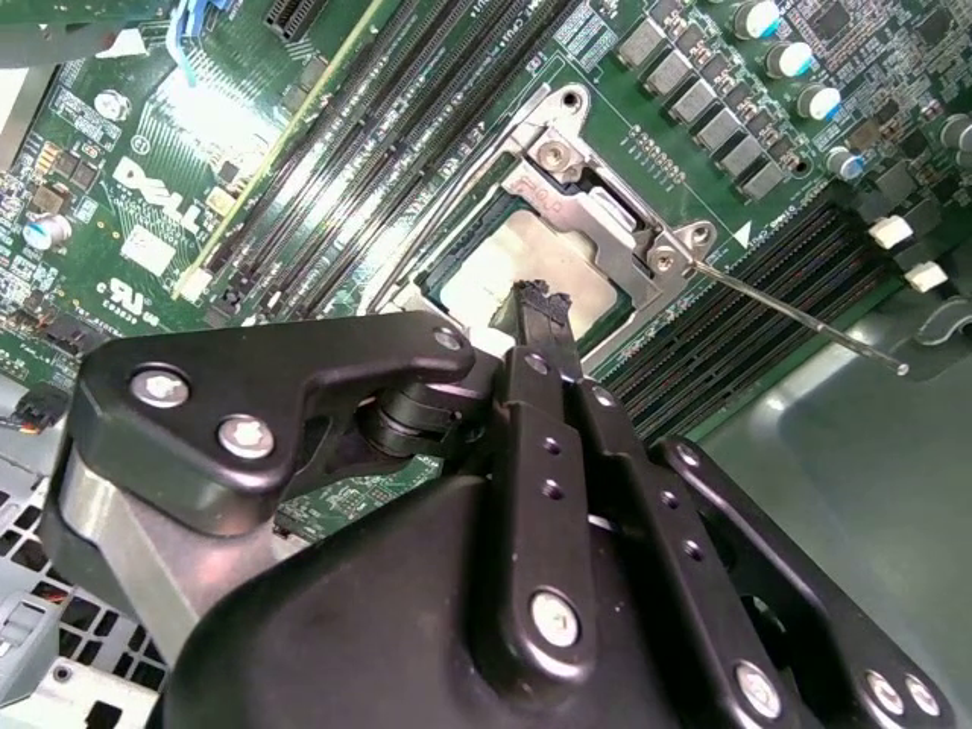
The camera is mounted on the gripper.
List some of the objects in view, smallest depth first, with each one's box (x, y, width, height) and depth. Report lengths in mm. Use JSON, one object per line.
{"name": "blue cable", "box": [166, 0, 31, 88], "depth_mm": 138}
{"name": "silver capacitor", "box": [765, 43, 49, 36], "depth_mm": 149}
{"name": "silver capacitor", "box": [797, 84, 44, 38], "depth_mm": 155}
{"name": "white plastic connector", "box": [869, 216, 45, 35], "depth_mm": 161}
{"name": "silver capacitor", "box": [826, 147, 38, 35], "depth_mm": 162}
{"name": "green motherboard", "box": [0, 0, 972, 390], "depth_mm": 168}
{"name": "white plastic connector", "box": [905, 261, 43, 32], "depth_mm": 168}
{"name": "silver capacitor", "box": [23, 216, 50, 35], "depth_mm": 170}

